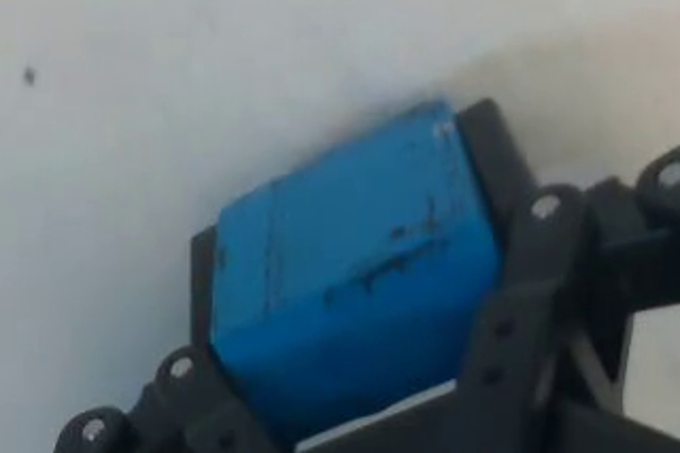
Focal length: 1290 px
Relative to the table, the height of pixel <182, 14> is 0.0cm.
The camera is 25.2cm above the table.
